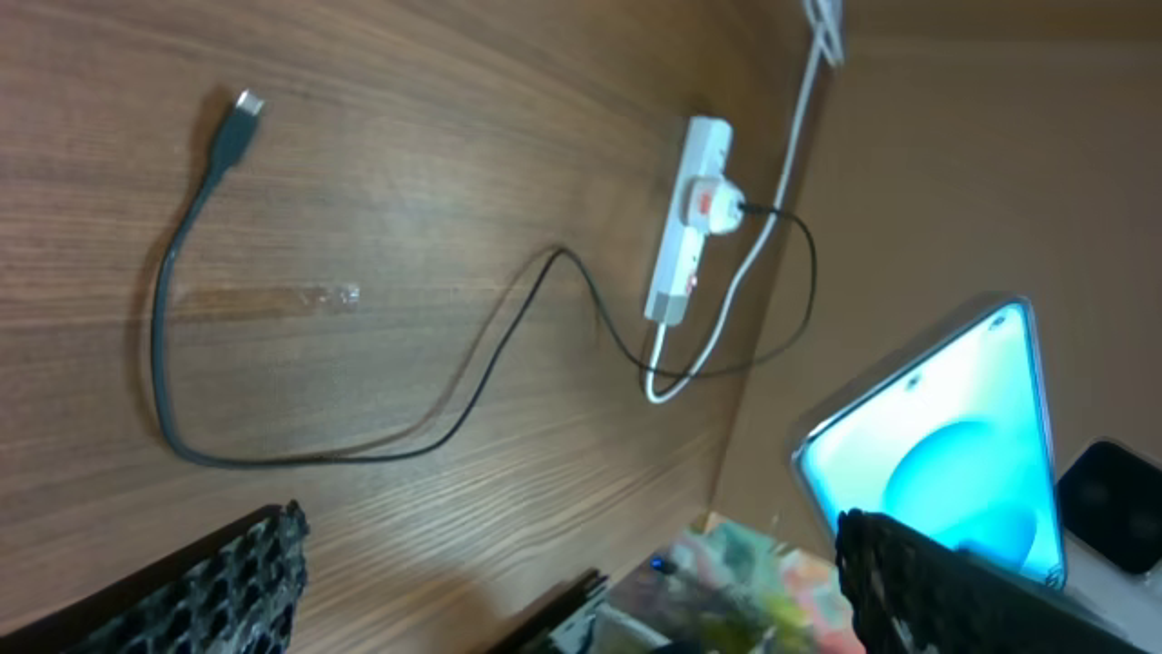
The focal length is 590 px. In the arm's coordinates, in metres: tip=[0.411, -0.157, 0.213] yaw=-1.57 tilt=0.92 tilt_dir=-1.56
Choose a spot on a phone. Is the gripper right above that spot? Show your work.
Phone: pixel (930, 453)
Going straight down, the gripper lands at: (97, 255)
Gap right in the image ≈ 0.110 m
Gap up in the image ≈ -0.031 m
Image right, in the arm's axes = (cos(yaw), sin(yaw)) = (cos(-1.57), sin(-1.57)) = (0.001, -1.000)
Image up, in the arm's axes = (-sin(yaw), cos(yaw)) = (1.000, 0.001)
Move = gap right × image right + gap up × image up = 0.110 × (0.001, -1.000) + (-0.031) × (1.000, 0.001) = (-0.031, -0.110) m
Target = tip + move = (0.411, -0.157) + (-0.031, -0.110) = (0.380, -0.267) m
Length of the move = √((-0.031)² + (-0.110)²) = 0.114 m
Lined up (within 0.02 m)? 0.114 ≥ 0.02, so no
